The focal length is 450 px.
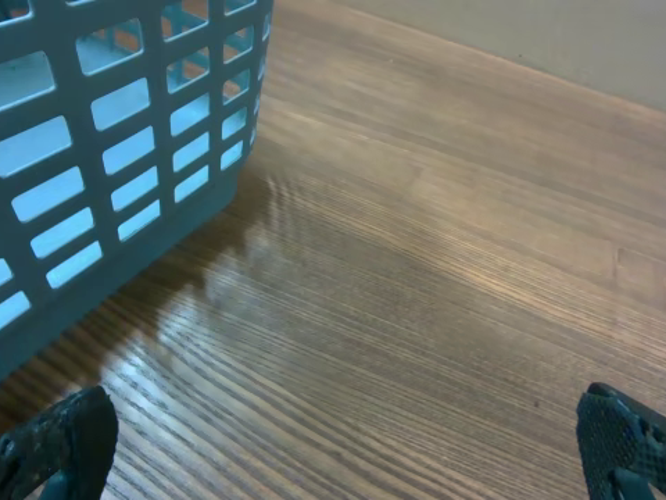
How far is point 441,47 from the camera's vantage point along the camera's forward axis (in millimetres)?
535

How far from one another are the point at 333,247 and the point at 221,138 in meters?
0.101

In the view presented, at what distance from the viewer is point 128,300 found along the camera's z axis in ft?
0.845

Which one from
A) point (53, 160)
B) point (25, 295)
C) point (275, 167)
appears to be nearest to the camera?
point (53, 160)

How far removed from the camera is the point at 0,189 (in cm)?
14.9

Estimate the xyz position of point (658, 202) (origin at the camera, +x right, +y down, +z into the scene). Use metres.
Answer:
(0.286, -0.042, 0.382)

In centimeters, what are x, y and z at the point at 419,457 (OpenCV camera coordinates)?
(4.3, 10.2, 21.8)

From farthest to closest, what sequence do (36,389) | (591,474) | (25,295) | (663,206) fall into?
(663,206) → (36,389) → (25,295) → (591,474)

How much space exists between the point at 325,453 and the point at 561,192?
294 millimetres

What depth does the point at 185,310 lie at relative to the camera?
0.258 metres

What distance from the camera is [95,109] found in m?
0.177

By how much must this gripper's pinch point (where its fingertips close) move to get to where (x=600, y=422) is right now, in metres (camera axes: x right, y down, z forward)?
(0.047, -0.002, -0.014)

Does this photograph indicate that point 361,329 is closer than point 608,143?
Yes

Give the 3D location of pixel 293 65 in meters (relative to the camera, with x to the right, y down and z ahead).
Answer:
(-0.040, -0.188, 0.462)

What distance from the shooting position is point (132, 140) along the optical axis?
204mm

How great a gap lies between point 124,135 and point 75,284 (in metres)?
0.077

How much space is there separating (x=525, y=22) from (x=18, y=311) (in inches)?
21.87

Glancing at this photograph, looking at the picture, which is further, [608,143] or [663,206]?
[608,143]

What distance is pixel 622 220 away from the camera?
0.360 m

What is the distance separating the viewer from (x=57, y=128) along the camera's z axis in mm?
173

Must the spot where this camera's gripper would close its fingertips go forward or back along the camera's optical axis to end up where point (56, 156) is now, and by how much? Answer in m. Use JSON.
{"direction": "forward", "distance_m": 0.065}

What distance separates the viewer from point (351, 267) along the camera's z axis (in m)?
0.293

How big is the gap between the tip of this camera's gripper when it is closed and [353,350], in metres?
0.160

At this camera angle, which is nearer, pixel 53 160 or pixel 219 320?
pixel 53 160

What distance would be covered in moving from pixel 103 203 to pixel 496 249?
25.0 centimetres

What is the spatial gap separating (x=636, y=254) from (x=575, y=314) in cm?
9.4

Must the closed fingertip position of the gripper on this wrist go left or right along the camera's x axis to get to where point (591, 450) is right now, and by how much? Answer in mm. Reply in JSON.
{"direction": "right", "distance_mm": 47}
